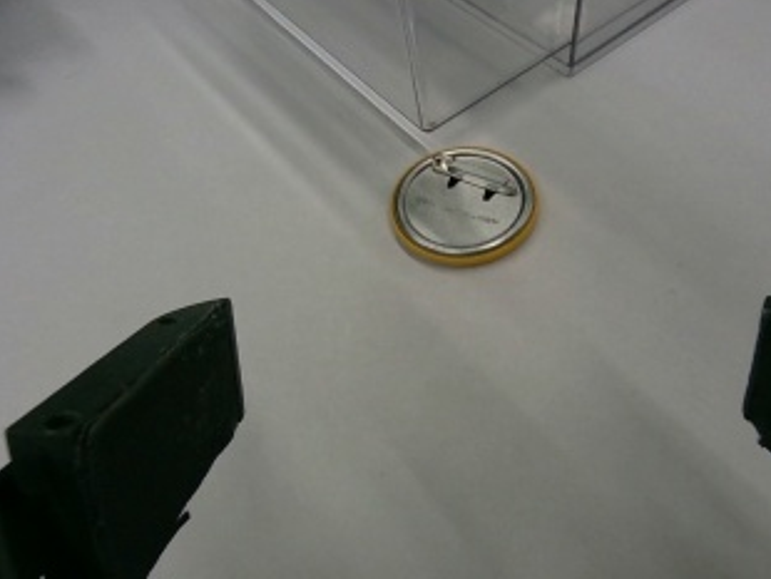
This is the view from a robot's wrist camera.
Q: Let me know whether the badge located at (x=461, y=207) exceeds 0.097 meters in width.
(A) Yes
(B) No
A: B
